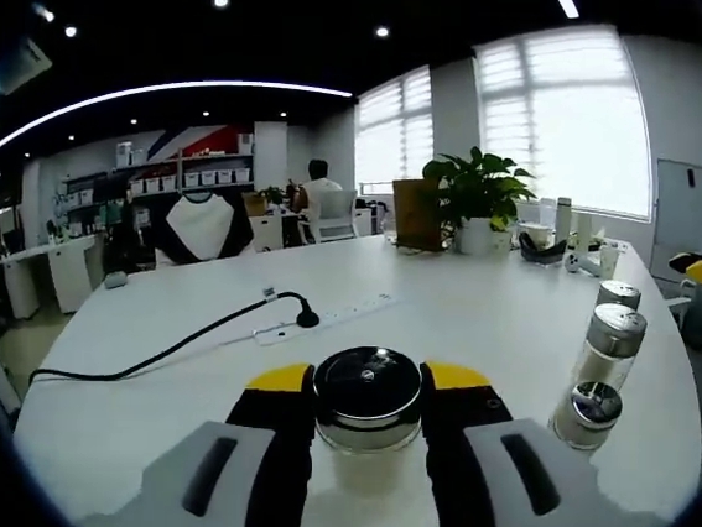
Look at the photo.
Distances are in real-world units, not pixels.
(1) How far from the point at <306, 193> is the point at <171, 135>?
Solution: Roughly 3.42 metres.
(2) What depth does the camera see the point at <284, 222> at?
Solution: Its depth is about 2.84 metres.
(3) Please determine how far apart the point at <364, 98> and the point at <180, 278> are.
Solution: Best guess: 4.14 metres.
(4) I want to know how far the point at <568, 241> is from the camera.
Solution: It's about 0.76 metres away.
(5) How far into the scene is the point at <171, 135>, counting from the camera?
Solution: 3.53 metres or so.
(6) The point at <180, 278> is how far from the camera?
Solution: Looks like 0.63 metres.
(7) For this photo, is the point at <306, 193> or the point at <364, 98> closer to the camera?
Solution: The point at <306, 193> is nearer the lens.
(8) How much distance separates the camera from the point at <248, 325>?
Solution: Somewhere near 0.39 metres.
